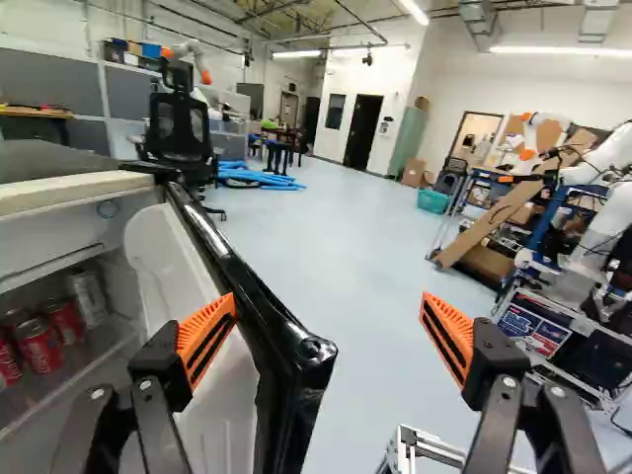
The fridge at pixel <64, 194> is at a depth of 12 inches.
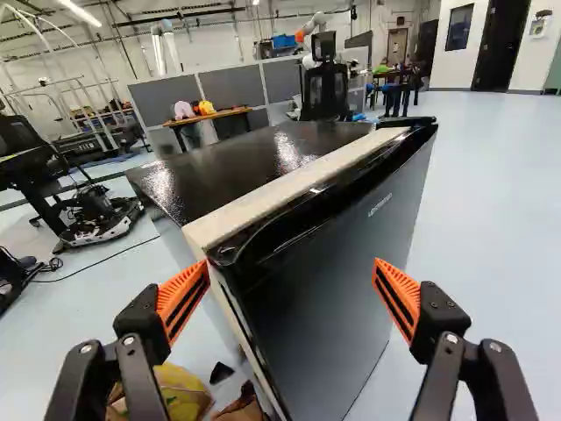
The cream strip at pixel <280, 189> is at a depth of 9 inches.
